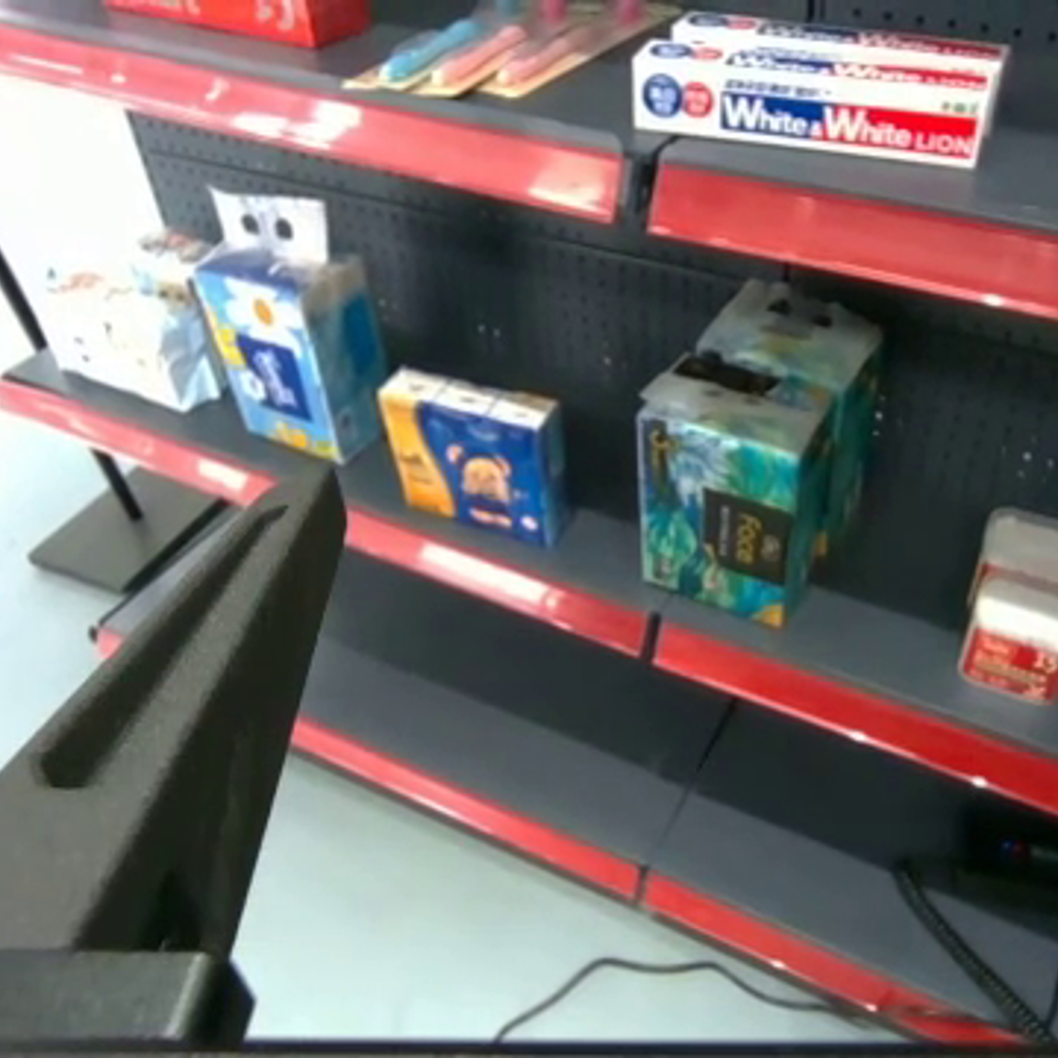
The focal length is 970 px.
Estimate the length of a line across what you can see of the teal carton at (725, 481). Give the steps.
Real size ~ 19.6 cm
Opposite edges: (702, 602), (748, 368)
Size in pixels = sqrt((748 - 702)**2 + (602 - 368)**2) = 238 px
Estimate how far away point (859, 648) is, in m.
0.78
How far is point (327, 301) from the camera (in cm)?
85.8
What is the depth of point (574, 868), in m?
1.05
